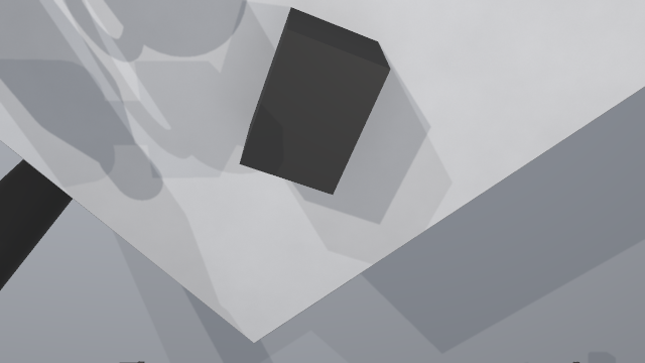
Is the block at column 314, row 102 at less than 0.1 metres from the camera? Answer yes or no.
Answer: No
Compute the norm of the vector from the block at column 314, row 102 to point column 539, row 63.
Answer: 0.154 metres
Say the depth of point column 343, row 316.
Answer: 1.319 metres
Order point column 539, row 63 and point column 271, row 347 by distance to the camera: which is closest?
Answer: Point column 539, row 63
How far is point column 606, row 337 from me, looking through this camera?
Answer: 1.370 metres
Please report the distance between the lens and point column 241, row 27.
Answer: 0.317 metres
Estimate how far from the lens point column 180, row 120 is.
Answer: 0.345 metres
